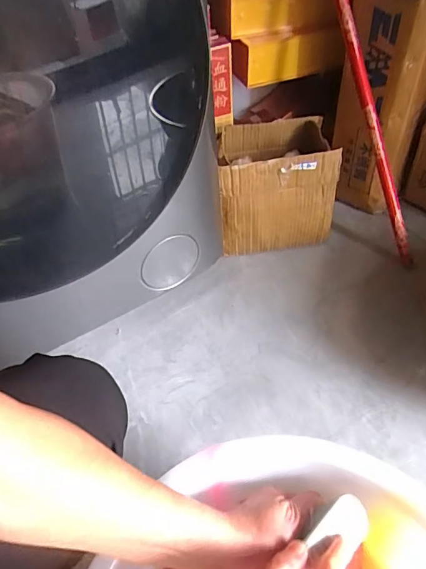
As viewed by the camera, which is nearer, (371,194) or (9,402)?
(9,402)

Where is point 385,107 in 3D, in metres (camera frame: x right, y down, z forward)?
(0.304, -0.312, 0.760)

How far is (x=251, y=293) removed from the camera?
82.9cm

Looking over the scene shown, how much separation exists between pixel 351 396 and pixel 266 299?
0.230 m

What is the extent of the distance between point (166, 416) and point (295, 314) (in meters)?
0.289

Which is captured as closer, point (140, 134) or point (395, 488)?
point (395, 488)

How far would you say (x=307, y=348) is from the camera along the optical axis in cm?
73.5

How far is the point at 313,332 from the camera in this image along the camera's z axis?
0.756m

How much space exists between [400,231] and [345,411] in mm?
357

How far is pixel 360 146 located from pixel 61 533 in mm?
798

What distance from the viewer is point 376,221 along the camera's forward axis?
95.0 cm

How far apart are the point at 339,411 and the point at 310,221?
358 millimetres

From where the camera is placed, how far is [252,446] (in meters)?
0.381

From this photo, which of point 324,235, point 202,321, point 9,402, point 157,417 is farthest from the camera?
point 324,235

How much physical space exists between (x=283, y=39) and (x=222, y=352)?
0.590 m

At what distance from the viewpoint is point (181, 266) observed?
779 millimetres

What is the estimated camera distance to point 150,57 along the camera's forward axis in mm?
1041

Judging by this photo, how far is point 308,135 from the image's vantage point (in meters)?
0.833

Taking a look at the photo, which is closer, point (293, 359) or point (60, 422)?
point (60, 422)

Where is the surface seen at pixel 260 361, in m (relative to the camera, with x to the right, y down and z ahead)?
(0.081, 0.130, 0.732)

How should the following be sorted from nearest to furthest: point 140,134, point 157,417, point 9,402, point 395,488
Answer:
point 9,402 < point 395,488 < point 157,417 < point 140,134

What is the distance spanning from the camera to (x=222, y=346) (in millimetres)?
759

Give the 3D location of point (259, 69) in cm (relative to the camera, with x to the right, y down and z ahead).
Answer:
(9.0, -41.4, 83.1)
